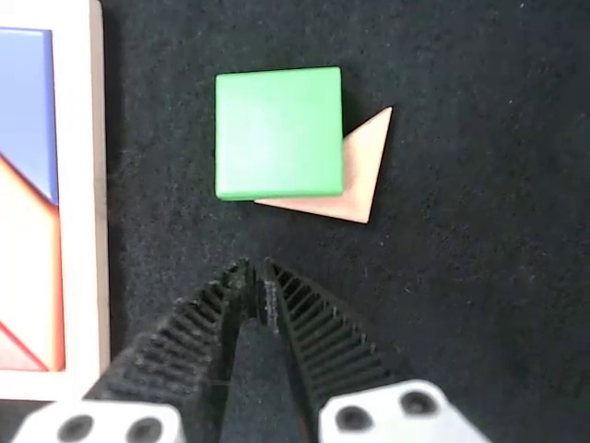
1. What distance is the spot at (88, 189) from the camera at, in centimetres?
It's roughly 12.4 cm from the lens.
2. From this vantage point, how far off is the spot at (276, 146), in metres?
Roughly 0.114 m from the viewpoint.
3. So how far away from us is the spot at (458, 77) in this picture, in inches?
Its depth is about 5.0 in.
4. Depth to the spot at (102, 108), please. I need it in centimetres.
12.5 cm, roughly.
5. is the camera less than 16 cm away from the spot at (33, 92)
Yes.
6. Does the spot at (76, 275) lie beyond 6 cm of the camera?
Yes.
